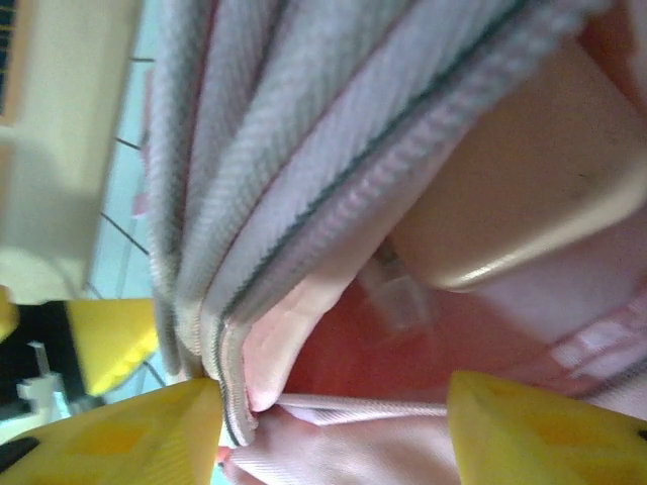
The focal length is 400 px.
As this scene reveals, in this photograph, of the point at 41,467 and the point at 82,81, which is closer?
the point at 41,467

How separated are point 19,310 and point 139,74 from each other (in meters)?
0.355

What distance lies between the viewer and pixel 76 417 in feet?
0.233

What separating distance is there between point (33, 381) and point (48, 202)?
416 millimetres

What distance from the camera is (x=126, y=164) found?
0.487m

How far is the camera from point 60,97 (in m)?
0.517

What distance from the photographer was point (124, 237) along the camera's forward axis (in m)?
0.472

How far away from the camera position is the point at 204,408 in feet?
0.271

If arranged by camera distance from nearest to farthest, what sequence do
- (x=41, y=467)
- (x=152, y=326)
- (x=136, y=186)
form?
1. (x=41, y=467)
2. (x=152, y=326)
3. (x=136, y=186)

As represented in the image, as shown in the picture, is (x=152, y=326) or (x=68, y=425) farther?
(x=152, y=326)

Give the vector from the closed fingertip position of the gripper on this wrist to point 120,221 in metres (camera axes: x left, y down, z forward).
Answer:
(0.251, -0.065, 0.395)

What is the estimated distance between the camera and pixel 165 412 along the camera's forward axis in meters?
0.072

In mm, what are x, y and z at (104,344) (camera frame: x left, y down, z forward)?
(126, 56, 228)

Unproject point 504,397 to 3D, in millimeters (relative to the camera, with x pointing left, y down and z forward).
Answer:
(-34, 28, 75)

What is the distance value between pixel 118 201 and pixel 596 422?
0.534 meters

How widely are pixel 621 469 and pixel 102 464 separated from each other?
0.075m

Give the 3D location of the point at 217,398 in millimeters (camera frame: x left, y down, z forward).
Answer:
(24, 35, 91)

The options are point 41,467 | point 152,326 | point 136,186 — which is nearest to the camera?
point 41,467

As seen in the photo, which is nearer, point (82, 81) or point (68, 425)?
point (68, 425)

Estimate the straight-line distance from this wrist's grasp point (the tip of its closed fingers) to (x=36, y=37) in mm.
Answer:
601

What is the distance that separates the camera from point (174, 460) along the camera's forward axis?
6.8 centimetres

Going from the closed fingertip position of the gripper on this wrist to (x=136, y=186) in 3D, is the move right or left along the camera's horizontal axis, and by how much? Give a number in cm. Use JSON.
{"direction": "left", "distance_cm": 21.8}

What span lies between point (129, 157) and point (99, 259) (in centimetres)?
14.9

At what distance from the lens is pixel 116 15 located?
1.724 ft

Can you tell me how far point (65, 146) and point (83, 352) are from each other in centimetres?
42.3

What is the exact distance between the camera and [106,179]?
535mm

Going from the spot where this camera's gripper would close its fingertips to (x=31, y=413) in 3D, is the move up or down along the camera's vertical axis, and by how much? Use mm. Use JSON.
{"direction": "down", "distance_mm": 58}
